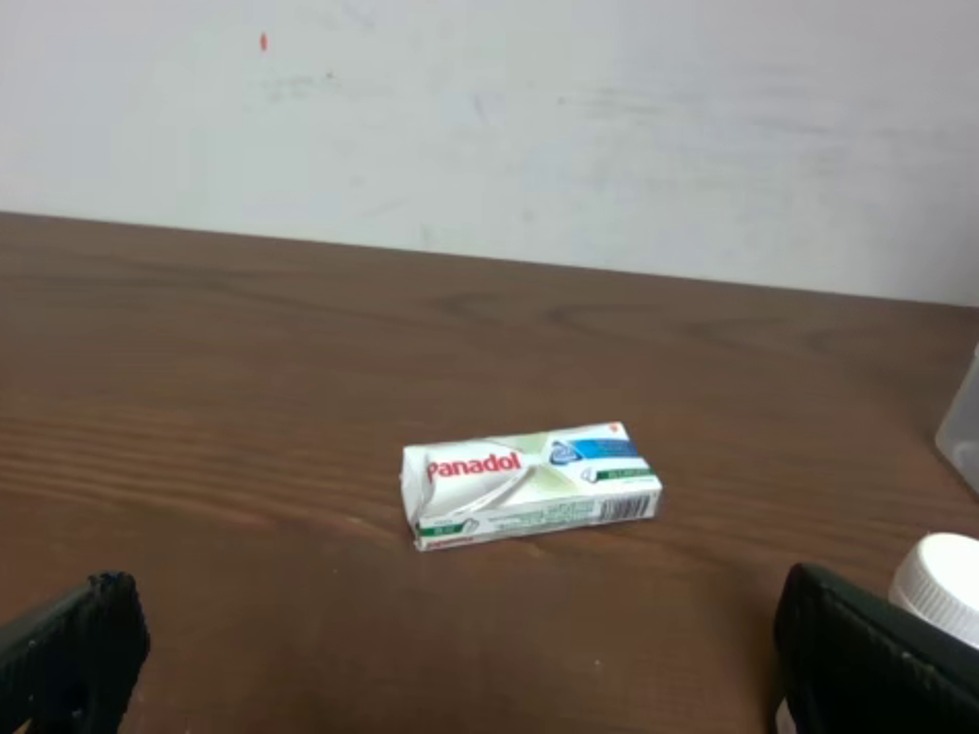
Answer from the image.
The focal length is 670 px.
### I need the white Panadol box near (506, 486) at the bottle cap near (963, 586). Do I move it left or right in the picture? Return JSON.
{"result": "right"}

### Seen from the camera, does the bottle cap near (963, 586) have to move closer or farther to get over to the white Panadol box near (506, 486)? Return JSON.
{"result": "farther"}

